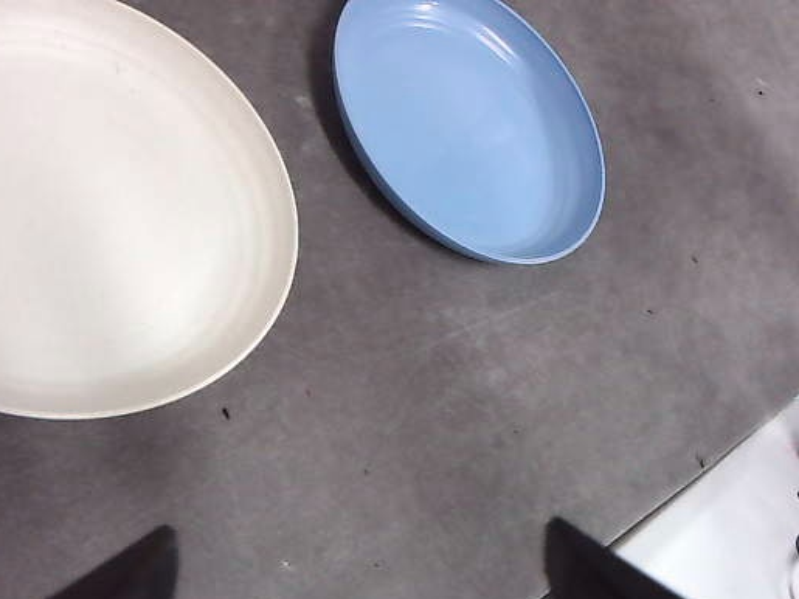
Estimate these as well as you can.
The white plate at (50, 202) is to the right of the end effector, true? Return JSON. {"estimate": false}
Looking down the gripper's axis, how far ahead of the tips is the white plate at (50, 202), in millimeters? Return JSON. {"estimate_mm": 211}
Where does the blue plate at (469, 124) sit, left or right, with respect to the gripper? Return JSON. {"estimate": "right"}
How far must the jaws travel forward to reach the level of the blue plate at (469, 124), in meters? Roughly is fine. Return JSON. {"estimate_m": 0.38}
